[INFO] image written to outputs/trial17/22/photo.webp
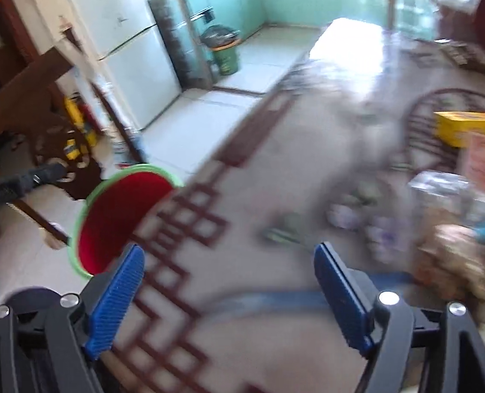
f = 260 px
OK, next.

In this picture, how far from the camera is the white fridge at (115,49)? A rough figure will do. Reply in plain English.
Roughly 129 cm.
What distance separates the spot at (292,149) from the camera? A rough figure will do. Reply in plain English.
Estimated at 34 cm.
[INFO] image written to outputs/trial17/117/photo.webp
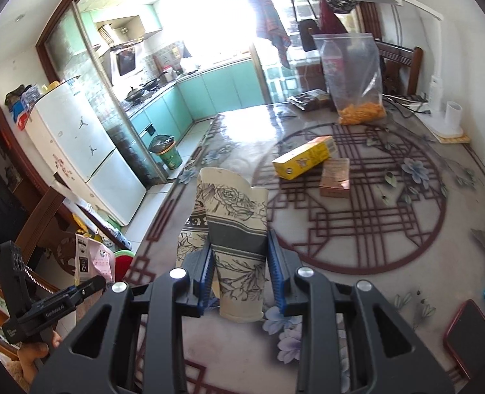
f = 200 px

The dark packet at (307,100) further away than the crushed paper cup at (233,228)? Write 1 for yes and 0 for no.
1
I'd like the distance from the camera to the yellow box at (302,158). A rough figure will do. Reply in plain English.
The camera is 36 cm from the yellow box at (302,158).
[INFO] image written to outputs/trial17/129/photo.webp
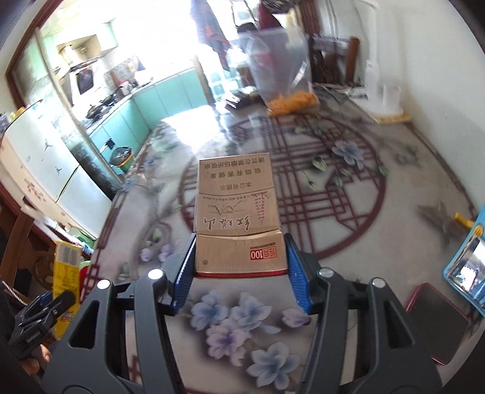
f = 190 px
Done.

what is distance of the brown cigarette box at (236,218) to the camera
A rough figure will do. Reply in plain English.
Maybe 11 cm.
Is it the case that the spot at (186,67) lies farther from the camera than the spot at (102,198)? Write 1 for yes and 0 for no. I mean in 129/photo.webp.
1
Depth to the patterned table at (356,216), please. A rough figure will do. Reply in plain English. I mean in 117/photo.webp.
About 30 cm from the camera.
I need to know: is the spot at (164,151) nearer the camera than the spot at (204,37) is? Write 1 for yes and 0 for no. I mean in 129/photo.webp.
1
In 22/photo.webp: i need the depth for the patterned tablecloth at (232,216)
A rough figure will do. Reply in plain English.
About 30 cm from the camera.
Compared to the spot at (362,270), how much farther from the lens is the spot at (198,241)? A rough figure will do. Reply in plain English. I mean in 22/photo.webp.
Around 5 cm deeper.
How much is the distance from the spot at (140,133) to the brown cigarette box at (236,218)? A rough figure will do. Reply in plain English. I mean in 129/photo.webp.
It comes to 294 cm.
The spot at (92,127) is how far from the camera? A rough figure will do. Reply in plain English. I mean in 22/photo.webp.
Depth: 172 cm.
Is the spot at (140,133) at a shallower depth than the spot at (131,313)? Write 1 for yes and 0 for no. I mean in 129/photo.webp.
0
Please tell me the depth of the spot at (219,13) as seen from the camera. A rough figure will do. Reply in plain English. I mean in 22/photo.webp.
About 191 cm.
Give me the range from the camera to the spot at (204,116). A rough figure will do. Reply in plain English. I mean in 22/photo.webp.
169 cm or so.
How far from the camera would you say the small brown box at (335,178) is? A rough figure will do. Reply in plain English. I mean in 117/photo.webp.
Estimated at 34 cm.
